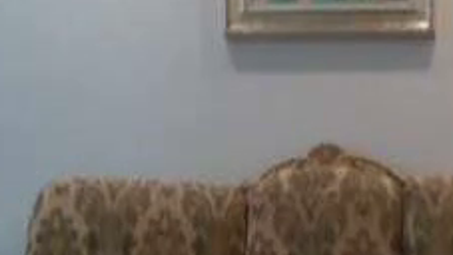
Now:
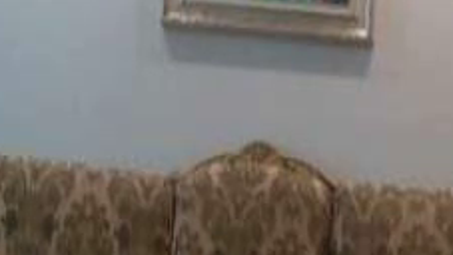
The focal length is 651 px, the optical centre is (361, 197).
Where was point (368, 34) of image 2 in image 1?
[429, 26]
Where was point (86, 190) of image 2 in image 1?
[162, 205]
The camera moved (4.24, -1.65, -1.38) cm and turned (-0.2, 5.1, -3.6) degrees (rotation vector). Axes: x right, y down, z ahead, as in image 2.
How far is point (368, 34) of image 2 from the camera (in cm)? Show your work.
Same point in image 1: (429, 26)
Lens distortion: small, but non-square pixels can throw off triangulation
Depth ≈ 249.9 cm
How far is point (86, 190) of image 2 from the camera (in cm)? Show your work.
Same point in image 1: (162, 205)
Lens distortion: small
Without the rotation = (162, 205) rotated by (0.2, -5.1, 3.6) degrees = (97, 188)
Disparity in x = 97 - 86 = 11 px
Pixels from centre = 97 - 361 = -264 px
Depth = (focal length × move right - pixels from centre × move ahead) / disparity = (651 × 4.24 - (-264) × (-1.38)) / 11 = (2760.24 - 364.32) / 11 = 2395.92 / 11 = 217.8 cm
